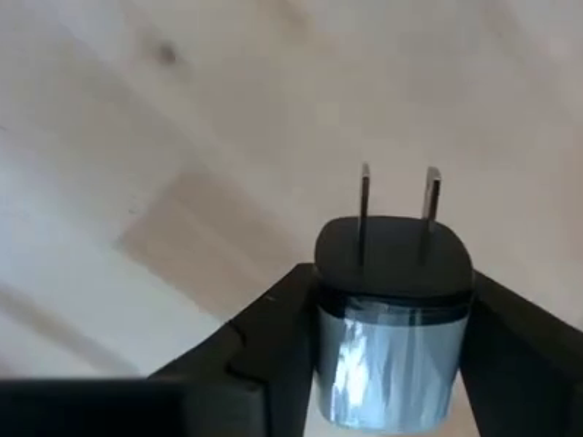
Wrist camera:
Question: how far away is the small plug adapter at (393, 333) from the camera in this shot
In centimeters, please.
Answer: Maybe 8.3 centimeters.

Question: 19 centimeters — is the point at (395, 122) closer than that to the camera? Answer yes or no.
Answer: yes

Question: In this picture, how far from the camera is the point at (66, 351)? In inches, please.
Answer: The point at (66, 351) sits about 6.5 inches away.

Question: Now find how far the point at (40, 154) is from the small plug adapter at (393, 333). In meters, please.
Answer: Around 0.108 meters, point to point.

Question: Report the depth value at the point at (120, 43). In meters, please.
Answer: Somewhere near 0.123 meters.

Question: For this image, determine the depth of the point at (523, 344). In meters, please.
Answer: The camera is 0.067 meters from the point at (523, 344).

